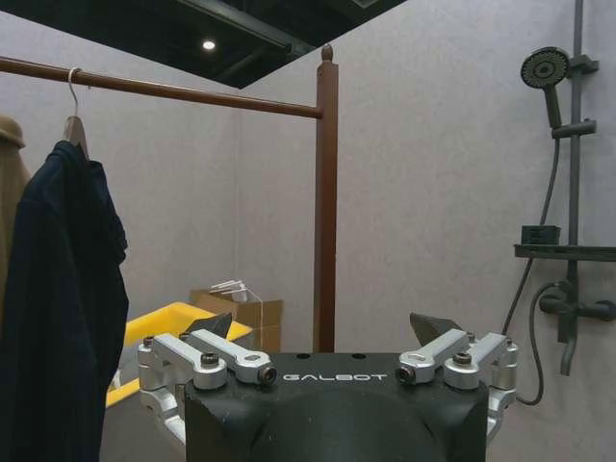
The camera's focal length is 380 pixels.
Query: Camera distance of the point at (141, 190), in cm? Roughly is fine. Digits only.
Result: 223
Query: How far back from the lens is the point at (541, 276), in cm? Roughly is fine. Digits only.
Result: 123
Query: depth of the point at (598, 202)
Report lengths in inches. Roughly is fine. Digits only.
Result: 47
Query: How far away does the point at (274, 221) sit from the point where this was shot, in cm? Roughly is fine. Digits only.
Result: 194
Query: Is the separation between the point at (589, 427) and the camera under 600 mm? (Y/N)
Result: N
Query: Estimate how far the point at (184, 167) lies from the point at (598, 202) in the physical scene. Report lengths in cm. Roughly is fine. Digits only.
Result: 210
